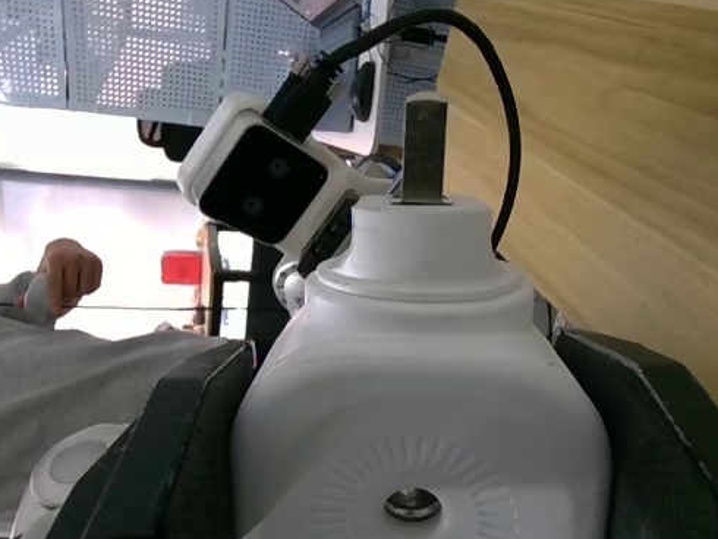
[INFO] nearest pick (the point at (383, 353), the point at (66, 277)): The point at (383, 353).
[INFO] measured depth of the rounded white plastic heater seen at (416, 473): 8 cm.
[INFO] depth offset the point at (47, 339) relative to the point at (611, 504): 80 cm.
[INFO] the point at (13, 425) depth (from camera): 80 cm.
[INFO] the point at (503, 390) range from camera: 8 cm.
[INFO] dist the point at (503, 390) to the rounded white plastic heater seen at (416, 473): 2 cm.
